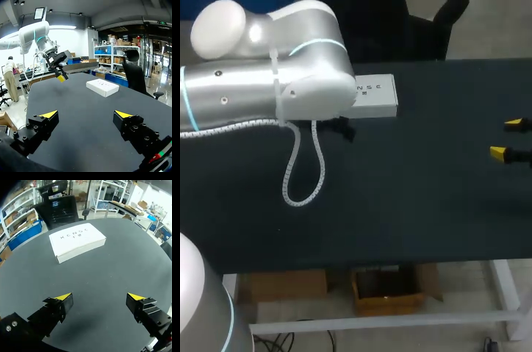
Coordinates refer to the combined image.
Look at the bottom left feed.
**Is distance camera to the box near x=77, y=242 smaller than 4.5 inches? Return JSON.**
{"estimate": false}

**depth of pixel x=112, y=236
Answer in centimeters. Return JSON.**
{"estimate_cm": 35.4}

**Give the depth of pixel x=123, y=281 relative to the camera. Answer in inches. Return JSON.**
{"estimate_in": 9.0}

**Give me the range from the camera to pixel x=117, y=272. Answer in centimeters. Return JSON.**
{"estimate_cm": 24.5}

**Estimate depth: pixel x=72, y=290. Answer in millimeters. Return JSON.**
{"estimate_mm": 213}

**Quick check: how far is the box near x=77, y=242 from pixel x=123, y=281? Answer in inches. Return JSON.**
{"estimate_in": 8.3}

